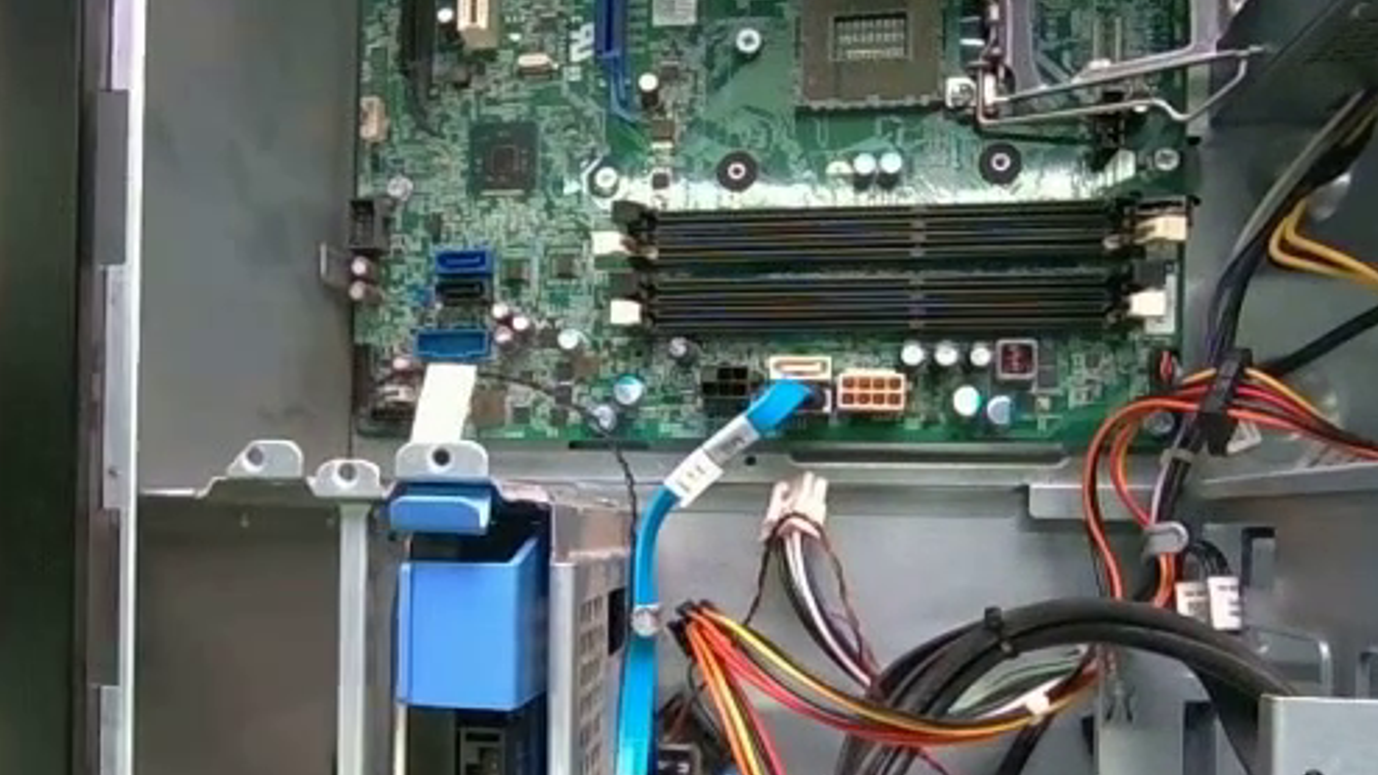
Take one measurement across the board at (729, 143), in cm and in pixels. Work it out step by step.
True size ≈ 24.2 cm
Endpoints: (361, 143), (1184, 143)
Size in pixels = 1184 - 361 = 823 px
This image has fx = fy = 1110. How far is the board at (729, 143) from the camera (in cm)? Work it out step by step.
Depth = focal length × true size / size in pixels = 1110 × 24.2 / 823 = 32.6 cm
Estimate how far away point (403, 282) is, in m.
0.347
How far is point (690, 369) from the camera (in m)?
0.330
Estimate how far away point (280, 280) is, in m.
0.308
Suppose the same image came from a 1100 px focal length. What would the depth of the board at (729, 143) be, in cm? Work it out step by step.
Depth = focal length × true size / size in pixels = 1100 × 24.2 / 823 = 32.3 cm
